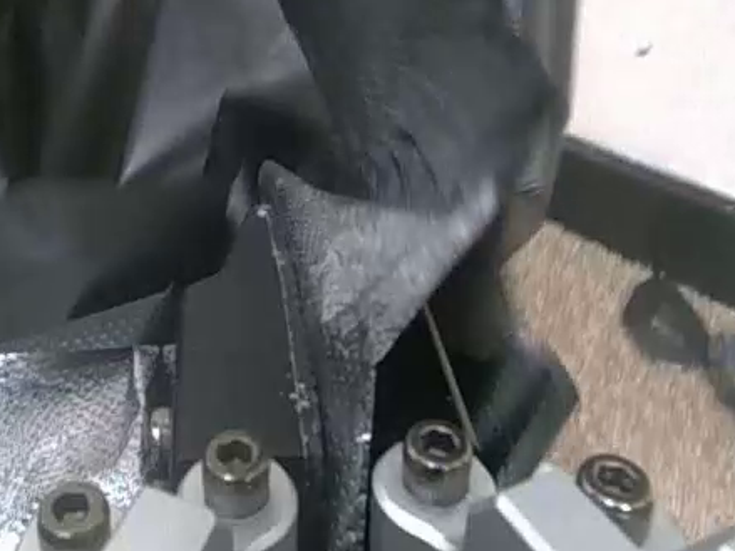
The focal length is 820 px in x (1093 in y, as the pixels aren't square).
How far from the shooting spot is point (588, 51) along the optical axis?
1.798ft

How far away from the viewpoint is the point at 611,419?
0.52 metres

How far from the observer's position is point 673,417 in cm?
52.4

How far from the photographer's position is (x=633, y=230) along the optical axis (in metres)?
0.58

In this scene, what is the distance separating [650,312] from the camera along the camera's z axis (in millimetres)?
568

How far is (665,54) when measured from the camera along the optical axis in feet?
1.73
